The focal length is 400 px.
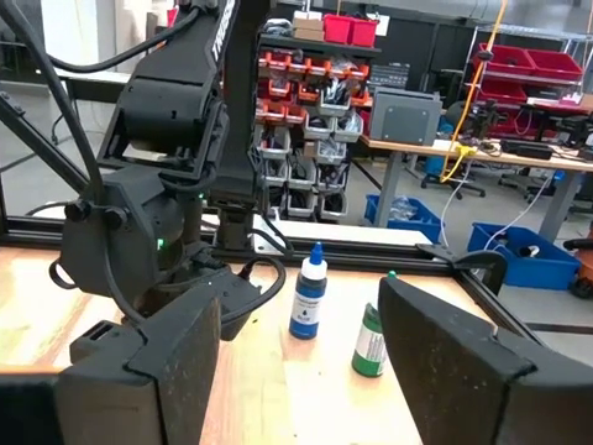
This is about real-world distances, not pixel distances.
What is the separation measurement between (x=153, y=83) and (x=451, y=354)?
10.44 inches

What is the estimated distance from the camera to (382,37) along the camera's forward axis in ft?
11.073

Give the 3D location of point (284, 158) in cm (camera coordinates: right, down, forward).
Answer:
(-6.6, -33.5, 210.8)

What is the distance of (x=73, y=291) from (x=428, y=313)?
0.509 metres

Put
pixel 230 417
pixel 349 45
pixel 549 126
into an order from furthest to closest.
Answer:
1. pixel 549 126
2. pixel 349 45
3. pixel 230 417

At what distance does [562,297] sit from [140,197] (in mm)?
2703

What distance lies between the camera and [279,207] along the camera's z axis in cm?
223.0

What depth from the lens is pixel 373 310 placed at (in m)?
0.404

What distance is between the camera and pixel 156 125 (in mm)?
267

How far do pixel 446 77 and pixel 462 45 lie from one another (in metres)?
0.318

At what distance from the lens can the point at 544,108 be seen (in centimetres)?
352.8

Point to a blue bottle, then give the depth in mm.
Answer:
(311,294), 442 mm

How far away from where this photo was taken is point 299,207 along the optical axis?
7.619ft

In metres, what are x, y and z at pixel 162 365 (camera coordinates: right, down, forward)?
(-0.020, 0.022, 0.059)

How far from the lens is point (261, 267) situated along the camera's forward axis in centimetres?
59.9

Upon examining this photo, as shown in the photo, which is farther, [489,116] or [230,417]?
[489,116]

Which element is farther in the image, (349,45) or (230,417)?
(349,45)

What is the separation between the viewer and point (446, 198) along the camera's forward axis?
3.634 m
